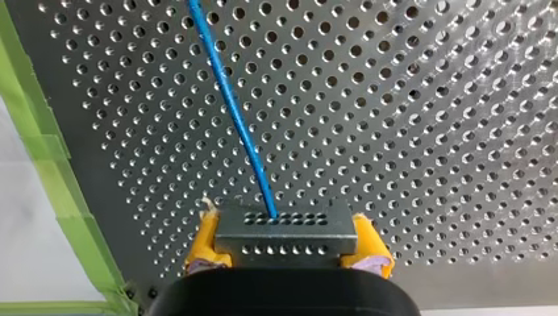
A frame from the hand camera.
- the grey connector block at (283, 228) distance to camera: 5.0in
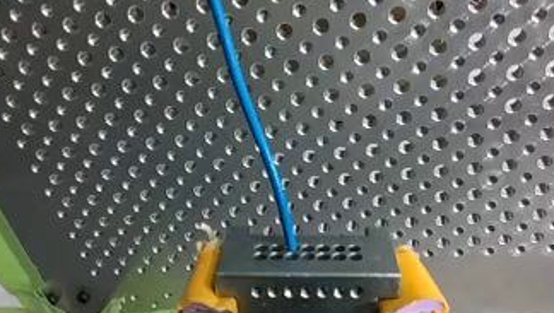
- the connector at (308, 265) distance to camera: 4.9in
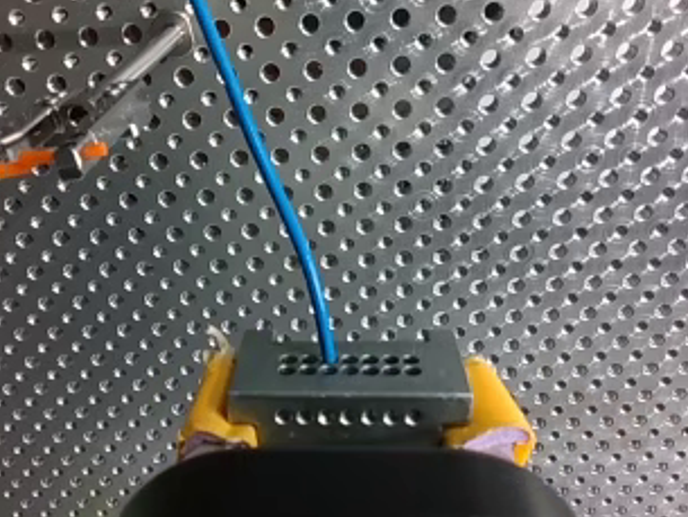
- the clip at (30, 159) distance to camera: 6.5in
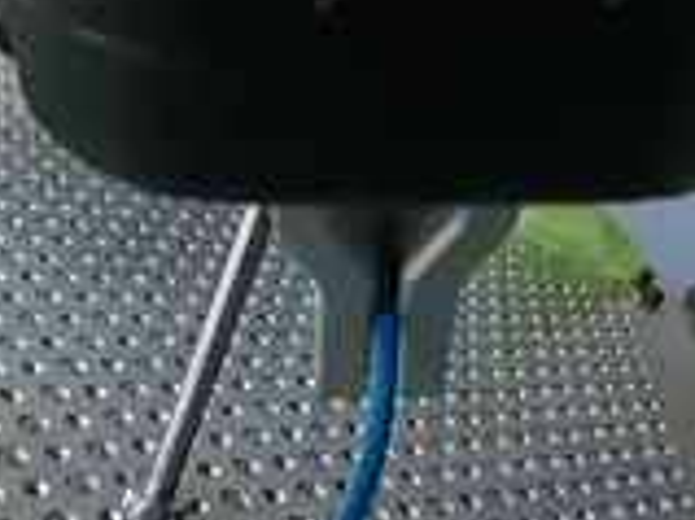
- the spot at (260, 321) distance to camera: 18.9in
